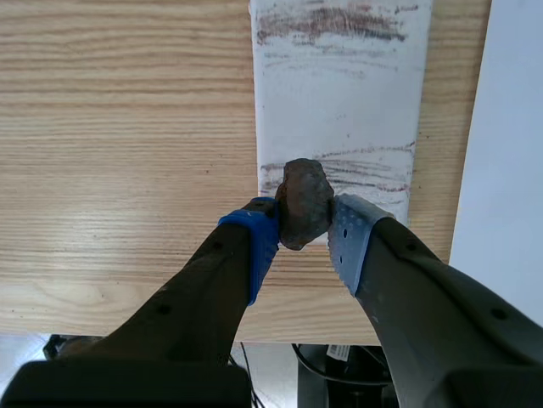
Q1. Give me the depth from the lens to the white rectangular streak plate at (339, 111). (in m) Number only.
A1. 0.121

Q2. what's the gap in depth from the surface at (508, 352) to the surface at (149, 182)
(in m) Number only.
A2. 0.085

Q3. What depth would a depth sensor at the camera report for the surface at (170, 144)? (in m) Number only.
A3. 0.142

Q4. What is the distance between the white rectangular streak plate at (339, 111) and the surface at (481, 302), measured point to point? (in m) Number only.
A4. 0.076

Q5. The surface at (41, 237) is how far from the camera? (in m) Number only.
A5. 0.162

